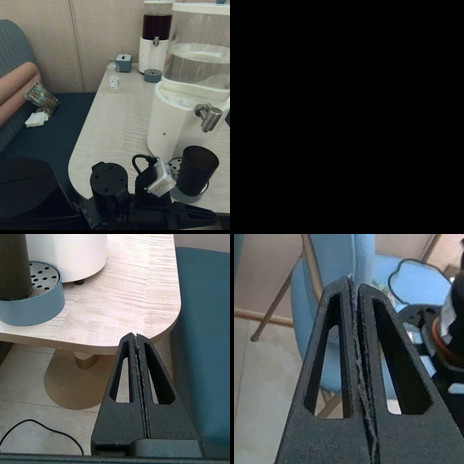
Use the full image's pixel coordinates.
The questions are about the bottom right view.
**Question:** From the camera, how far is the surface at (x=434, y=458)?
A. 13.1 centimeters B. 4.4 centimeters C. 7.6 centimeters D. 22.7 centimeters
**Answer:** C

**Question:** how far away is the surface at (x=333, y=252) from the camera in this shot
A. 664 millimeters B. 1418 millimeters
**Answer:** A

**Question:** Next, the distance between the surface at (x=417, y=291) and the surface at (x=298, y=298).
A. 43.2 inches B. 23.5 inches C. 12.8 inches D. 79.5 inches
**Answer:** C

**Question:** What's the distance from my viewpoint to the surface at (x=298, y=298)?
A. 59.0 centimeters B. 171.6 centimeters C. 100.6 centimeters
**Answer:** C

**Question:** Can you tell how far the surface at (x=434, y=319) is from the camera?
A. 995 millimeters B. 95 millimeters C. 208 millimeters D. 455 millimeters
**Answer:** D

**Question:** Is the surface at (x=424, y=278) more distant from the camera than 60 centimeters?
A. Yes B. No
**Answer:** A

